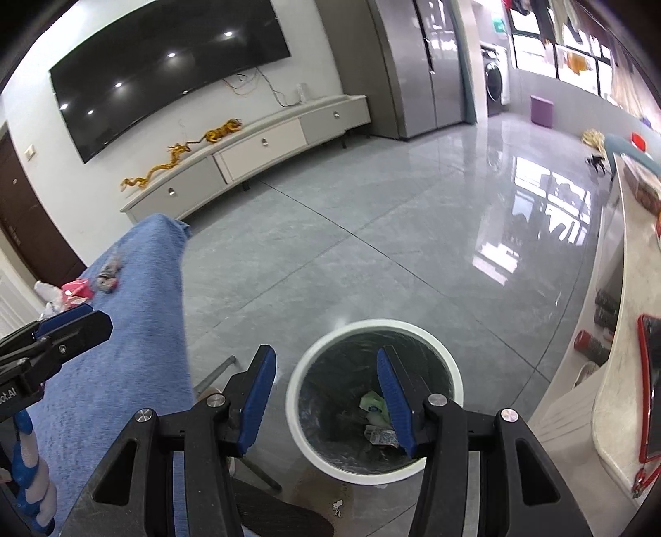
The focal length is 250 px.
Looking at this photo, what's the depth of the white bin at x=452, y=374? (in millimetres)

~306mm

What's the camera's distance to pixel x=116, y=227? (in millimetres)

~1277mm

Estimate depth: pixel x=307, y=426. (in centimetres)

~33cm

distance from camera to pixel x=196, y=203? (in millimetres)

~1338mm

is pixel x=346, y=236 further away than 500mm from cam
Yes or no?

yes

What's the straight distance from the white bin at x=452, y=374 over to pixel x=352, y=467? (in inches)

~7in

